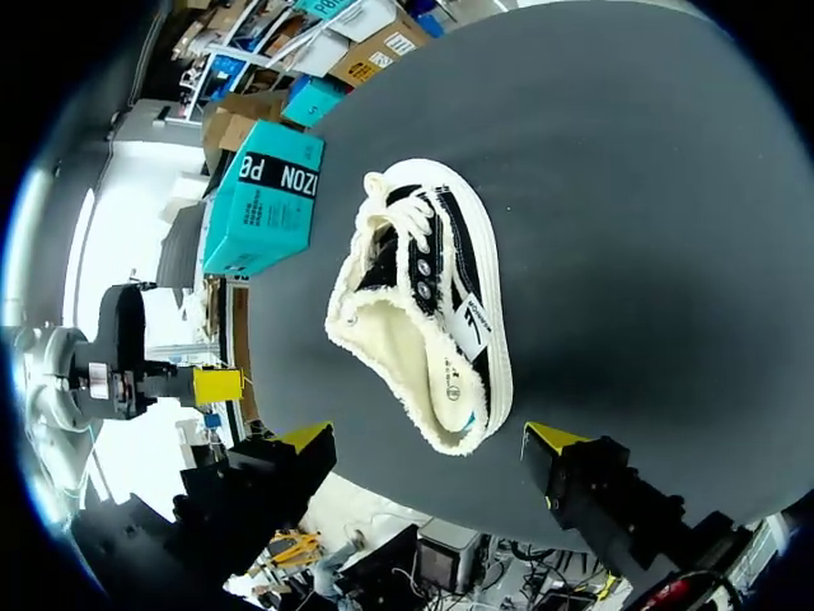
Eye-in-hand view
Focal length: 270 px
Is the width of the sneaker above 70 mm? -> yes
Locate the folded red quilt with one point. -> I can't see the folded red quilt here.
